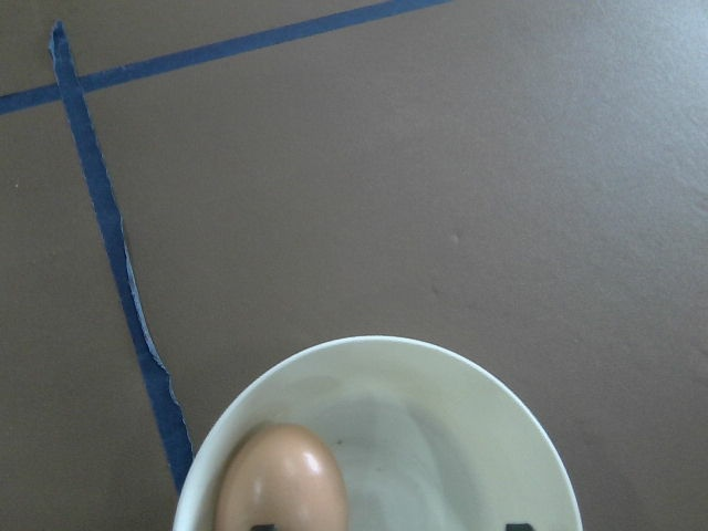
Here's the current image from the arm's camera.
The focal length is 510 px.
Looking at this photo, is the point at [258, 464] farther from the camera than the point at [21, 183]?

nope

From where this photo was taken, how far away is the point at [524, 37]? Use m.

0.286

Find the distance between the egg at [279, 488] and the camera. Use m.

0.157

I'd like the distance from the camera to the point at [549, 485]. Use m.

0.173

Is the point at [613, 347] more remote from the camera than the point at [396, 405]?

yep

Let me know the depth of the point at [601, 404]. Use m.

0.218

